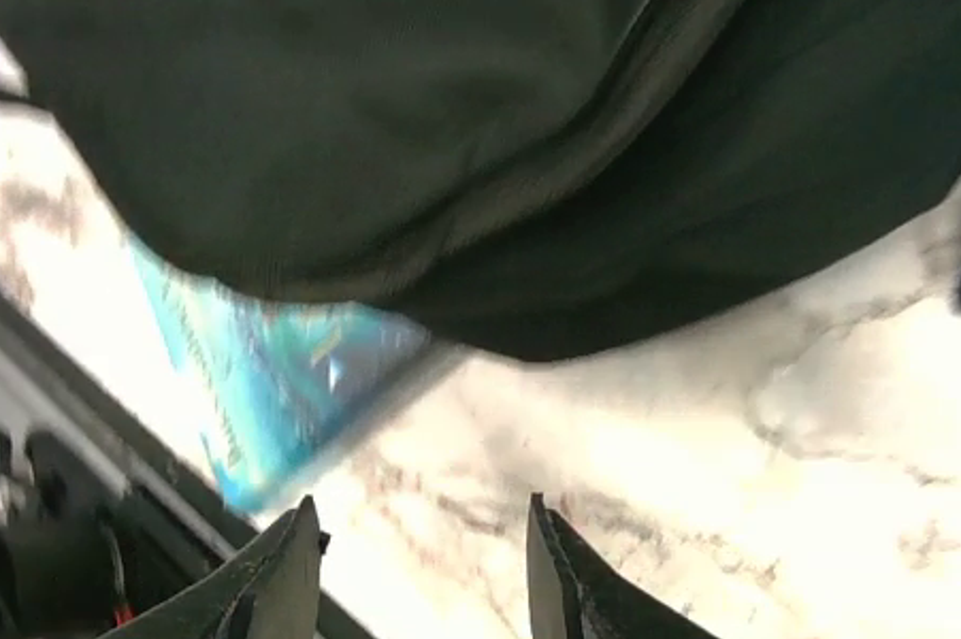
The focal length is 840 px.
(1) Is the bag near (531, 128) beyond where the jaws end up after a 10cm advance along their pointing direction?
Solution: no
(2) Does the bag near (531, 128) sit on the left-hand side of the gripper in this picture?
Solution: no
